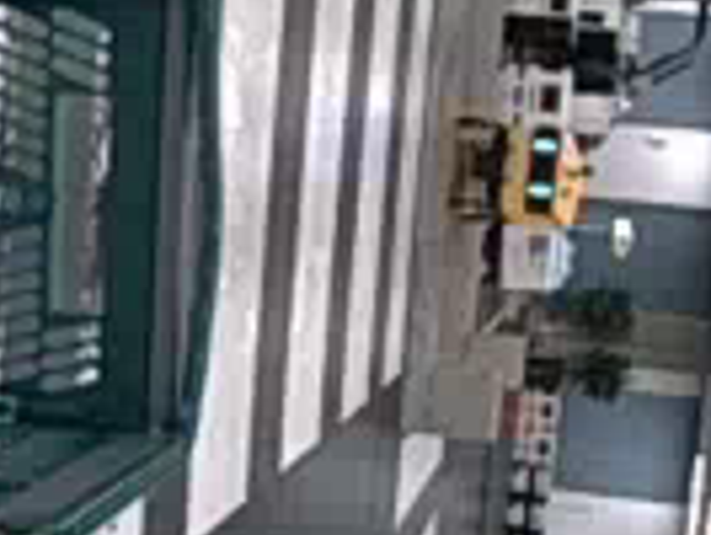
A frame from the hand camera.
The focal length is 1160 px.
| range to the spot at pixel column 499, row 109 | 8.92 m |
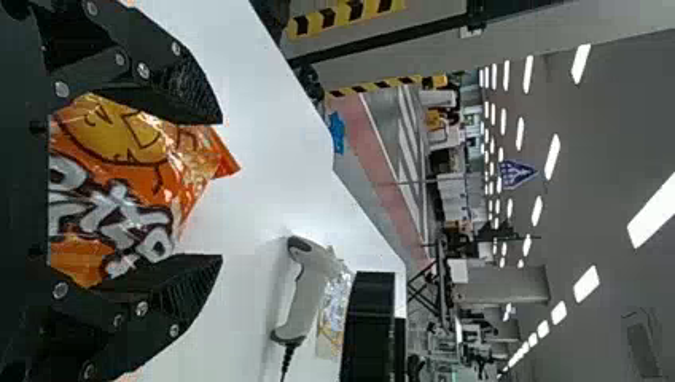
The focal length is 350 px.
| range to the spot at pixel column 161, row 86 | 0.17 m |
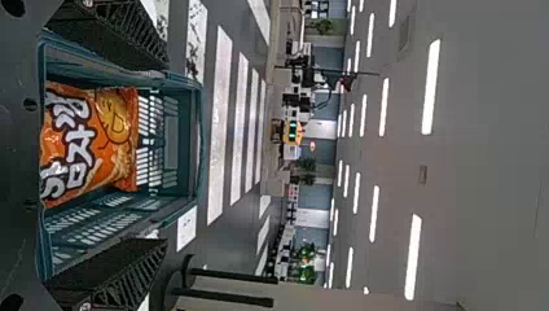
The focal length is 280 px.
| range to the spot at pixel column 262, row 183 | 6.69 m |
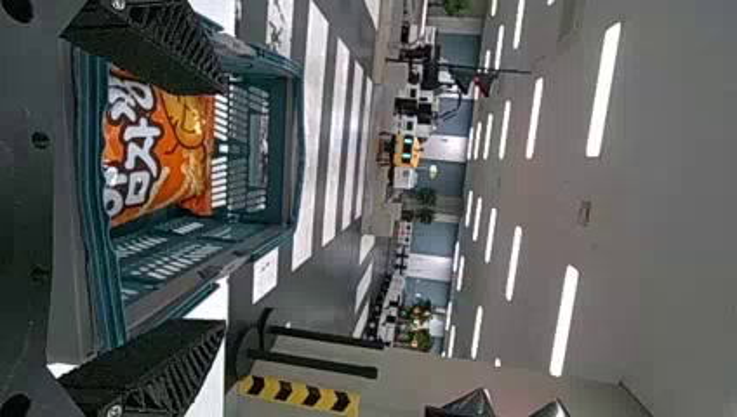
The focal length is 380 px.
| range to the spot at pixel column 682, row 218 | 2.40 m |
